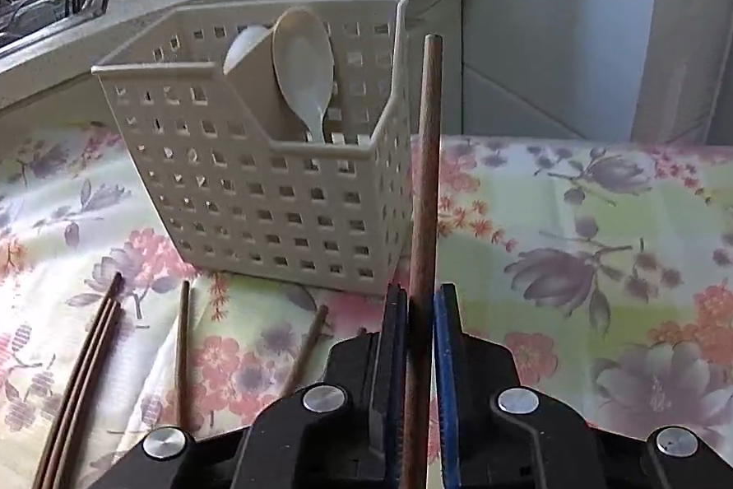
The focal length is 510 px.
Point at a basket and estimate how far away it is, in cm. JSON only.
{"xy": [242, 200], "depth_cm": 25.2}
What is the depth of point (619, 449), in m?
0.068
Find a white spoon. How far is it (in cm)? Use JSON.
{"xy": [301, 48], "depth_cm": 26.7}
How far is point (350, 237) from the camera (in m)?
0.253
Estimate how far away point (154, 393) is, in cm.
23.3
